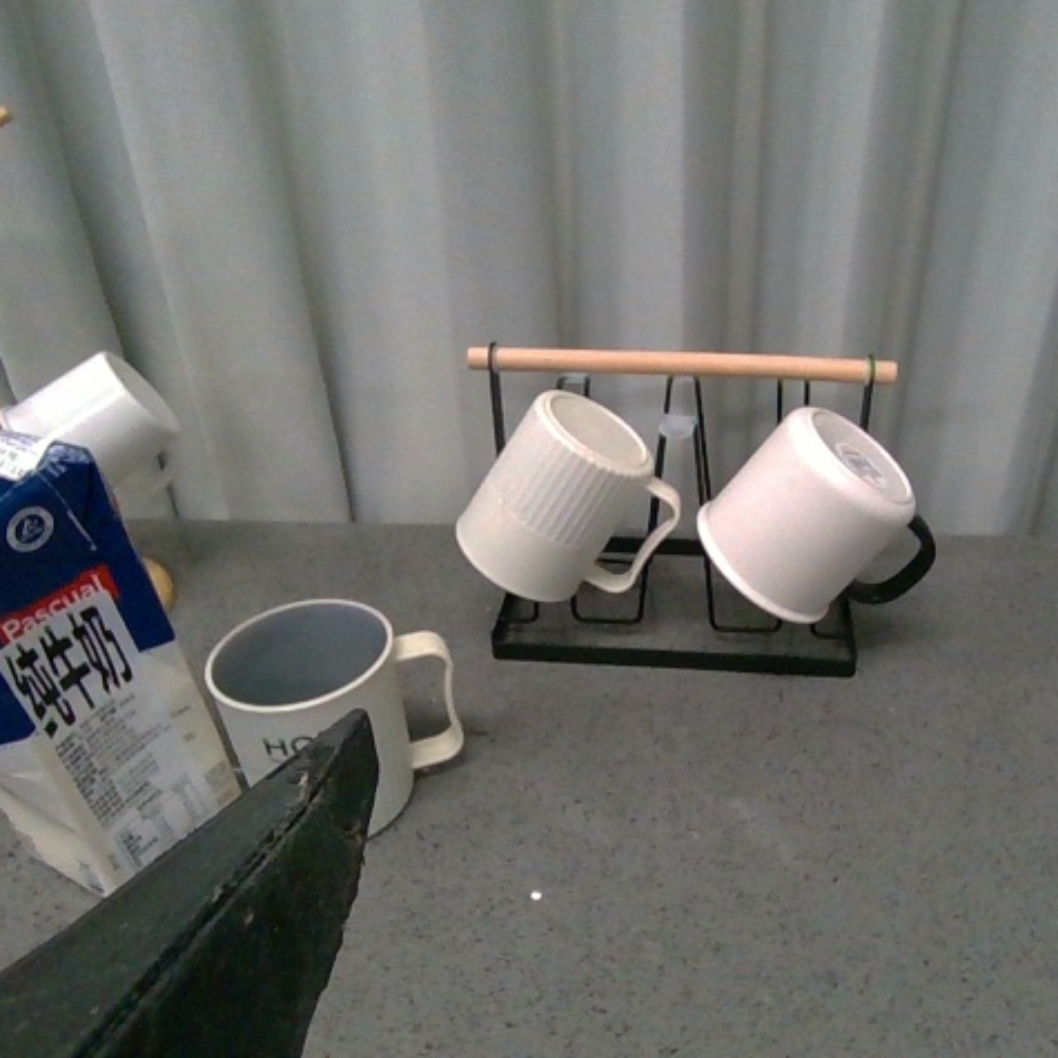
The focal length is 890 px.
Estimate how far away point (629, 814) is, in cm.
44.8
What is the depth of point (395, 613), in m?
0.599
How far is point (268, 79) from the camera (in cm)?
55.5
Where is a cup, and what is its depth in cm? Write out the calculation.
Pixel: (306, 662)
Endpoints: (213, 652), (455, 755)
Apparent size = √((455 - 213)² + (755 - 652)²) = 263 px
True size ≈ 13.1 cm
Depth = focal length · true size / apparent size = 890 · 13.1 / 263 = 44.3 cm
